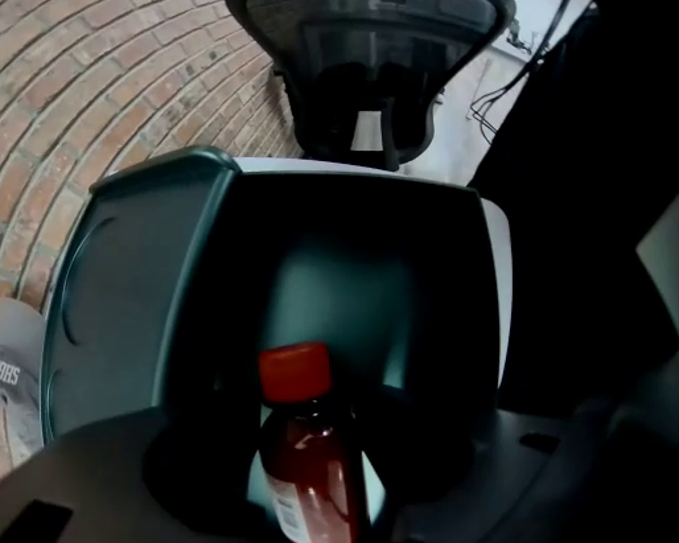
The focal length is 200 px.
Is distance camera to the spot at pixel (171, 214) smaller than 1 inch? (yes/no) no
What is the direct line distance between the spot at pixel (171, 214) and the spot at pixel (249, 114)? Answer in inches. 31.3
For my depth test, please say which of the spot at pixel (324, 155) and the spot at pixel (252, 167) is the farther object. spot at pixel (324, 155)
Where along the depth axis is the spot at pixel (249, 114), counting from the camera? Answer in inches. 23.0
